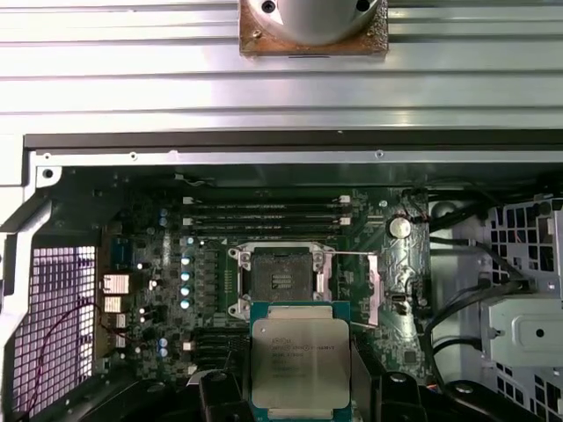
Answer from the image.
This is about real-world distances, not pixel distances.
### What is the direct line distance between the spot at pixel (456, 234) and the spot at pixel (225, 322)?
24.7 cm

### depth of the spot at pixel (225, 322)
33.4 cm

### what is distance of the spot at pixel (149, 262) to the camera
34.0 cm

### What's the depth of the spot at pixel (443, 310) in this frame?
29.3 cm

